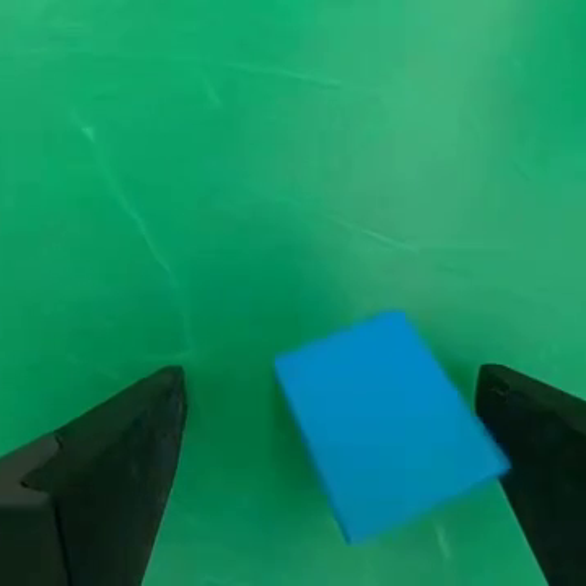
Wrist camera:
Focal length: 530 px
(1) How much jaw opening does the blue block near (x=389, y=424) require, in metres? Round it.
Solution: The width across the blue block near (x=389, y=424) works out to 0.03 m.
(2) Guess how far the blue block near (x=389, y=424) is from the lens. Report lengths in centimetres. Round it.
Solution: The blue block near (x=389, y=424) lies at roughly 9 cm from the camera.
